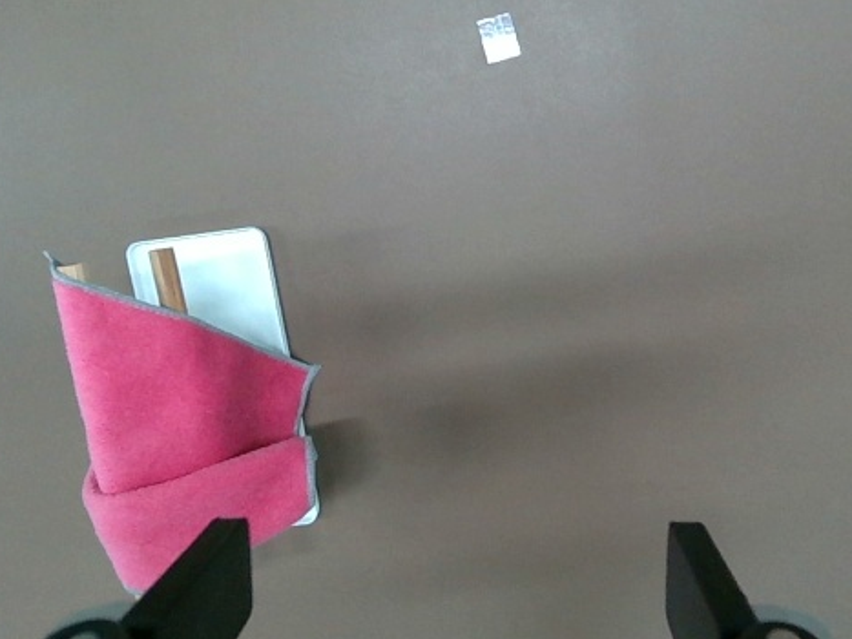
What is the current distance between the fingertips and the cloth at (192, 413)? about 327 millimeters
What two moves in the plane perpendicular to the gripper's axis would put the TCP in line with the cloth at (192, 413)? left 184 millimeters / down 51 millimeters
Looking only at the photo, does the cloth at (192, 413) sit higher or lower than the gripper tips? higher
